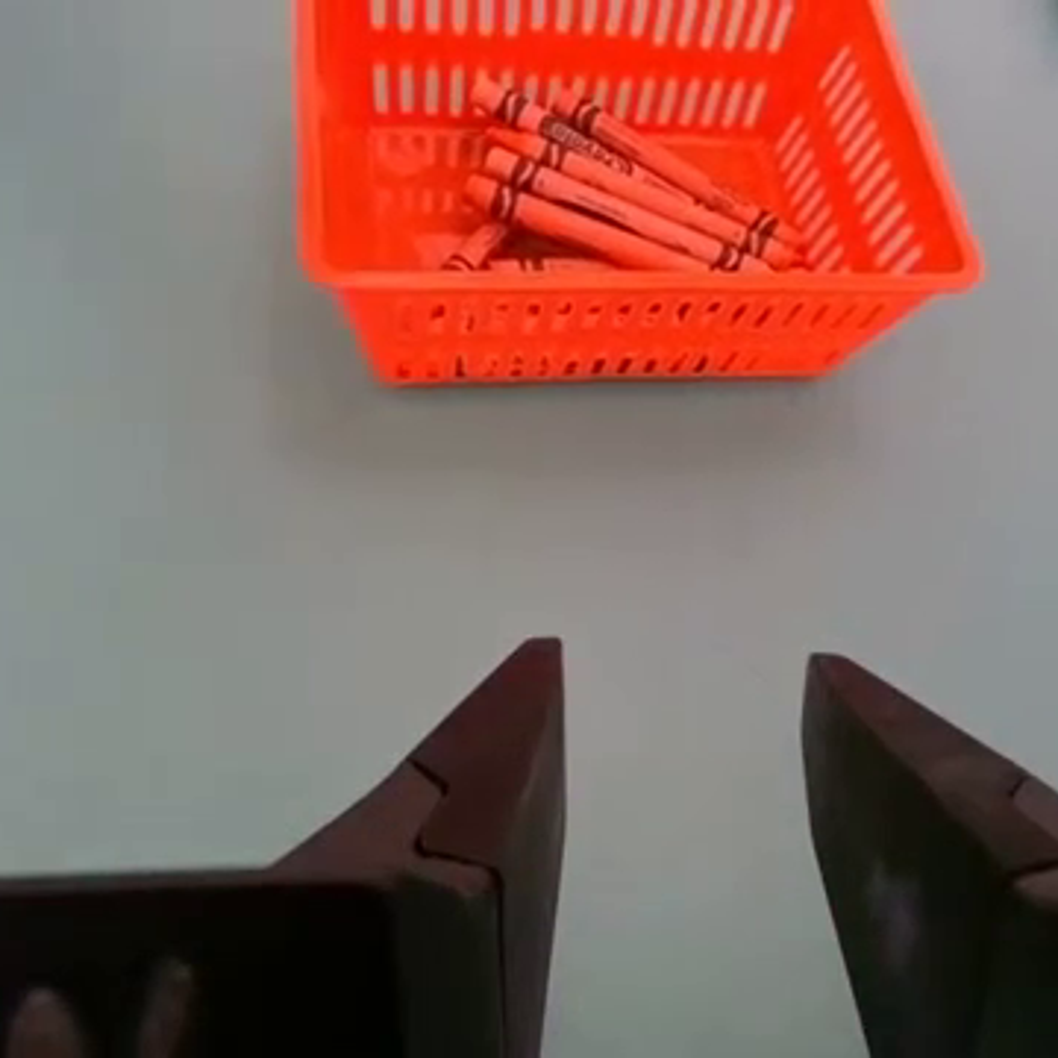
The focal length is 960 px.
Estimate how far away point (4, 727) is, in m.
0.191
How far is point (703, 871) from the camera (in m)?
0.205
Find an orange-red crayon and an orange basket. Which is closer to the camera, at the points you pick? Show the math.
Orange-red crayon: at (515, 207), depth ≈ 24.9 cm
Orange basket: at (756, 83), depth ≈ 28.1 cm
Compare the depths: 24.9 < 28.1
Answer: orange-red crayon
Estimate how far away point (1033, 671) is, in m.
0.239
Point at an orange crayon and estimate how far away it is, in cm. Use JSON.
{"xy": [527, 145], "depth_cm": 25.8}
